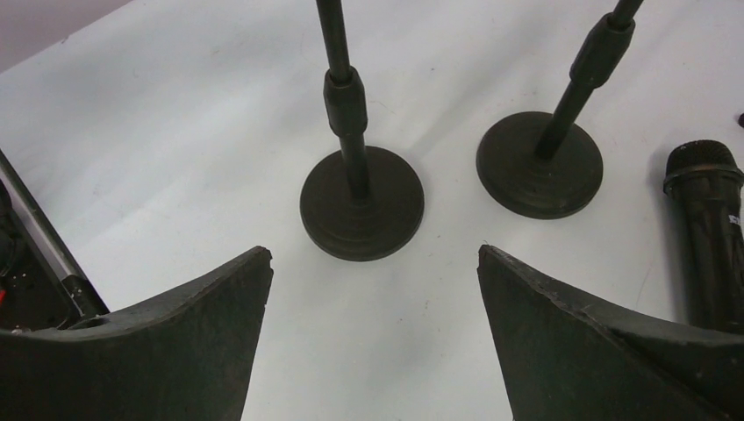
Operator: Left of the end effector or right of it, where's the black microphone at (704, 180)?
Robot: right
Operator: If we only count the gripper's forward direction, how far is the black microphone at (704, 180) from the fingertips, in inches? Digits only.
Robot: 4.7
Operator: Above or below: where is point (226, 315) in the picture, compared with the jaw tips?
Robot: below
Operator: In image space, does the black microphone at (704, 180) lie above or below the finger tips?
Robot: above
